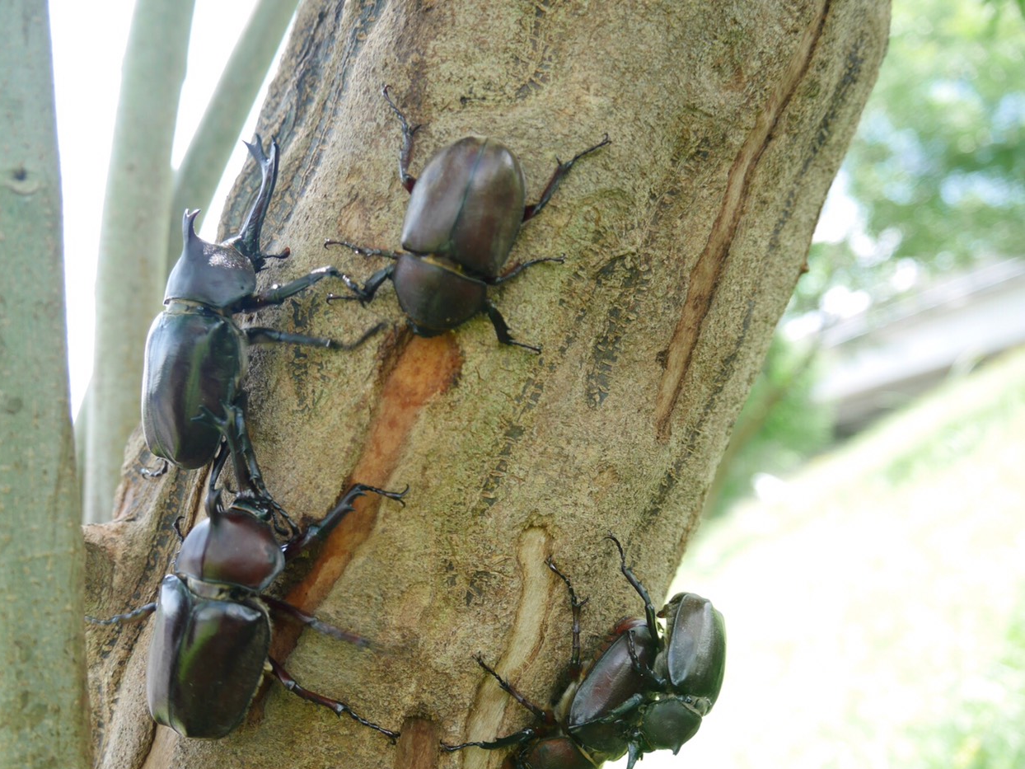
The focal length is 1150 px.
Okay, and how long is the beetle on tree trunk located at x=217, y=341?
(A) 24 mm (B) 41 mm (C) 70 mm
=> (C) 70 mm
